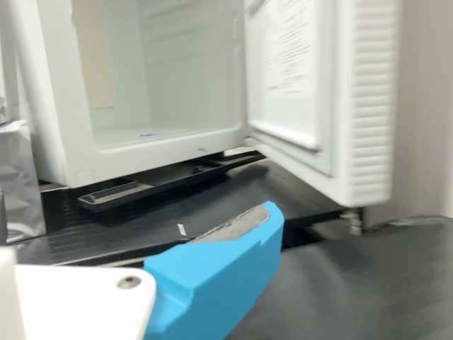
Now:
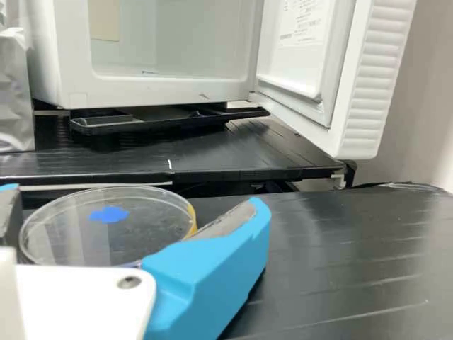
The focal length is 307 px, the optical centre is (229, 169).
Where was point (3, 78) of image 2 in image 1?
[10, 170]
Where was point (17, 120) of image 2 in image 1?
[26, 208]
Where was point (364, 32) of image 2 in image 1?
[352, 89]
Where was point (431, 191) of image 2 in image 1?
[445, 225]
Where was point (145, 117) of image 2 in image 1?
[149, 181]
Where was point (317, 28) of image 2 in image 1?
[304, 82]
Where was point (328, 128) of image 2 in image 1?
[332, 177]
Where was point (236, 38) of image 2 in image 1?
[225, 91]
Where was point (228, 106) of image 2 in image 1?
[226, 154]
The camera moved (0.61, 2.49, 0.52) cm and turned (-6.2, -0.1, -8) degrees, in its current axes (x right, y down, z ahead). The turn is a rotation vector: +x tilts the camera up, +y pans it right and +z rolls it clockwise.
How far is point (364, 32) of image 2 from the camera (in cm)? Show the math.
Same point in image 1: (352, 89)
Lens distortion: small
Corrected for the turn = (352, 89) rotated by (6.2, 0.1, 8) degrees = (369, 71)
Parallax in y = 71 − 32 = 39 px
Pixels from centre = 71 − 169 = -98 px
Depth = (focal length × move down − pixels from centre × move ahead) ÷ parallax = (307 × 2.49 − (-98) × 0.52) ÷ 39 = (764.43 − (-50.96)) ÷ 39 = 815.39 ÷ 39 = 20.9 cm
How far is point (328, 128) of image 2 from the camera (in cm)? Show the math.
Same point in image 1: (332, 177)
Lens distortion: small
Corrected for the turn = (332, 177) rotated by (6.2, 0.1, 8) degrees = (333, 158)
Parallax in y = 158 − 128 = 30 px
Pixels from centre = 158 − 169 = -11 px
Depth = (focal length × move down − pixels from centre × move ahead) ÷ parallax = (307 × 2.49 − (-11) × 0.52) ÷ 30 = (764.43 − (-5.72)) ÷ 30 = 770.15 ÷ 30 = 25.7 cm
